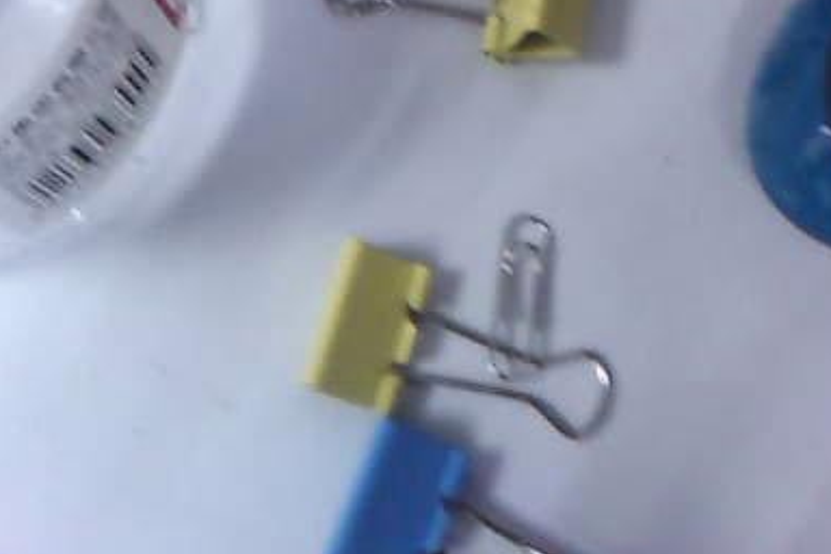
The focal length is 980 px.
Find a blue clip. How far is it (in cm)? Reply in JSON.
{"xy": [394, 526], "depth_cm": 15.2}
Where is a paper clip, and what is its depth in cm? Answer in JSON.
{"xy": [533, 18], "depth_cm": 16.3}
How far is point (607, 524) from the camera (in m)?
0.151
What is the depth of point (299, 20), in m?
0.186
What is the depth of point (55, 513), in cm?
17.0
